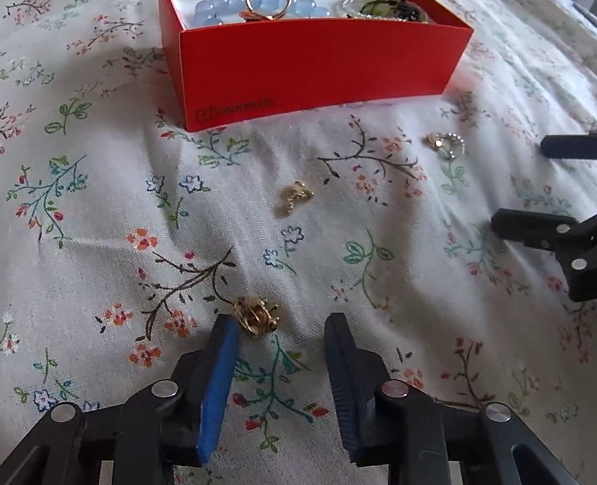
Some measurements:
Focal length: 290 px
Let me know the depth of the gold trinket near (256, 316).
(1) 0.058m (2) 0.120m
2
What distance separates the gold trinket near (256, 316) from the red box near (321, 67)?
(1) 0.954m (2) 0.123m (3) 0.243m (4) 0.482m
2
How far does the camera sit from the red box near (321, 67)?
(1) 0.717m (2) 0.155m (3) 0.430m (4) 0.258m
2
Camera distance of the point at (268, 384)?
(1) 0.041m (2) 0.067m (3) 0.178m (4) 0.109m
4
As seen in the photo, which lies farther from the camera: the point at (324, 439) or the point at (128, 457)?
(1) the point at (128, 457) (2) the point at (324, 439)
2
